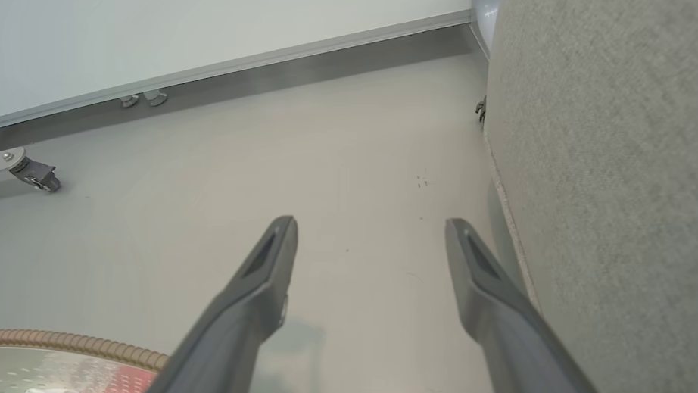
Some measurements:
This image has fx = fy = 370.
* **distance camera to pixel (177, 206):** 0.52 m
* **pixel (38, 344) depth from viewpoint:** 0.24 m
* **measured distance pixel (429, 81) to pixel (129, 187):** 0.49 m
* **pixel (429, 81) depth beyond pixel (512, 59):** 0.35 m
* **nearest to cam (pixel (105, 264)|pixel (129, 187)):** pixel (105, 264)
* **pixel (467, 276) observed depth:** 0.09 m
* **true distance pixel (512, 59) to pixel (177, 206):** 0.46 m
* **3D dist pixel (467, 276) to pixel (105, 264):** 0.53 m
